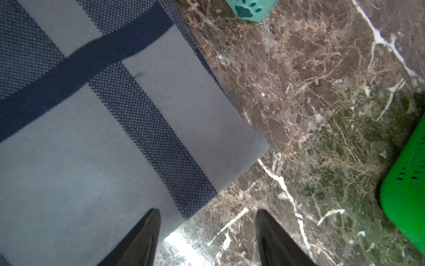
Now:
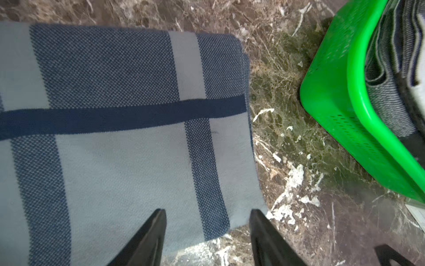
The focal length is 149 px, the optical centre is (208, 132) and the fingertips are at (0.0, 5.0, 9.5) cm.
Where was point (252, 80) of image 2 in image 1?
[322, 175]
